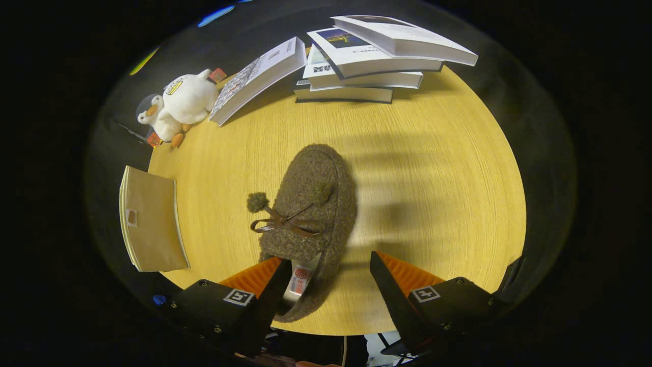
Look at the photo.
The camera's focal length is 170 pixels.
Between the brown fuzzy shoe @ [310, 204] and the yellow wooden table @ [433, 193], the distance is 0.156 m.
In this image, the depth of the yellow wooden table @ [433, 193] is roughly 0.188 m.
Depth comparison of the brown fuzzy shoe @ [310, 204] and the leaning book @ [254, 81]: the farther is the leaning book.
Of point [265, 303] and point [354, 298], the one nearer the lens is point [265, 303].
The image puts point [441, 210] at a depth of 0.182 m.
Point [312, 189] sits 0.152 m from the camera.
